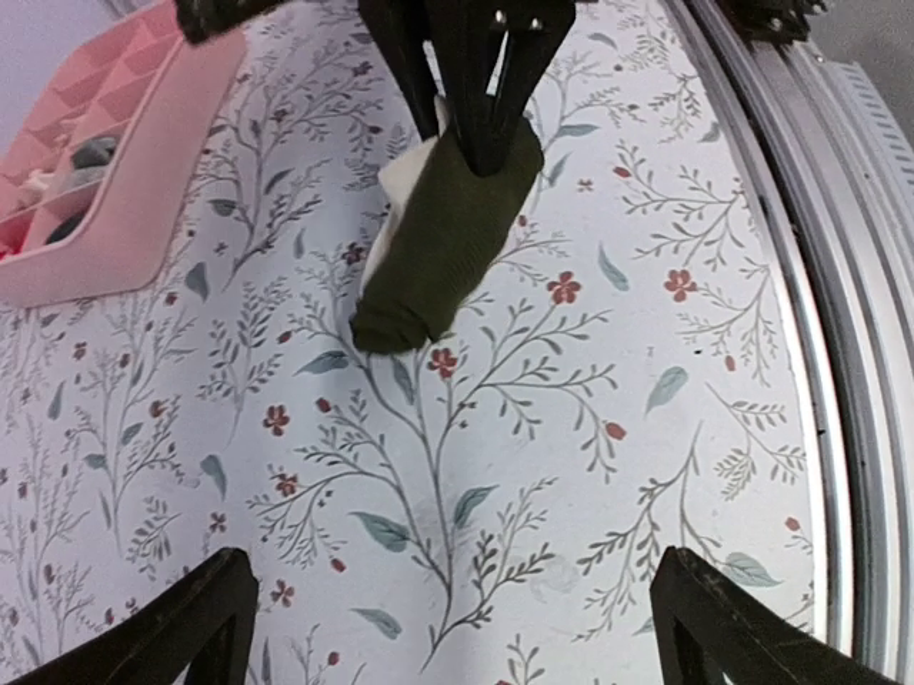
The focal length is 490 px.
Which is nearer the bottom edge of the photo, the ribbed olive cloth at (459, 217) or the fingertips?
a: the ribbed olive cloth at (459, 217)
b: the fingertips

b

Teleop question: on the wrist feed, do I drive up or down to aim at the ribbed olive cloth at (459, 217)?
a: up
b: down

a

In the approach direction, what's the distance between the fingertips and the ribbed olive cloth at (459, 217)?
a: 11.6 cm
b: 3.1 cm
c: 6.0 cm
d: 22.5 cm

a

